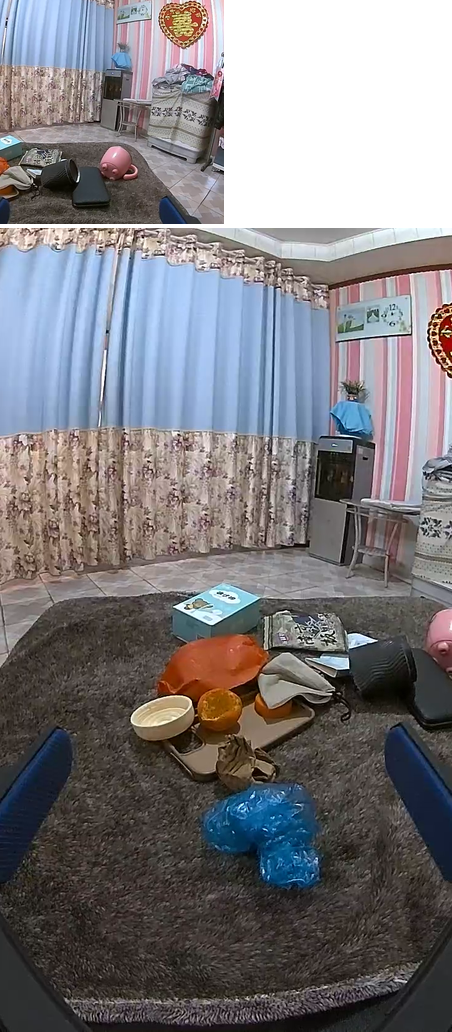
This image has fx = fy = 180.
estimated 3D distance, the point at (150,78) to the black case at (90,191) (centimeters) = 272
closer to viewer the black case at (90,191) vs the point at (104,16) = black case at (90,191)
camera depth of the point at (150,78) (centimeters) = 290
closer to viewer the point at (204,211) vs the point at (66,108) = point at (204,211)
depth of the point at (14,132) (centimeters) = 226
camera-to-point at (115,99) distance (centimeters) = 299
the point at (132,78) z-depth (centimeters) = 313
